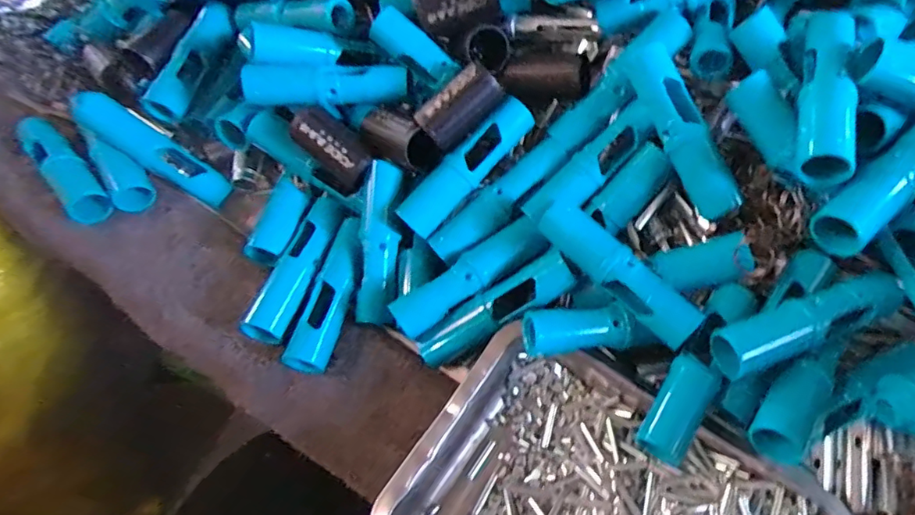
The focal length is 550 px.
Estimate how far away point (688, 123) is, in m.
0.353
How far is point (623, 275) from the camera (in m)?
0.338
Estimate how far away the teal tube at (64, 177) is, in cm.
45.6
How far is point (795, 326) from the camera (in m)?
0.322
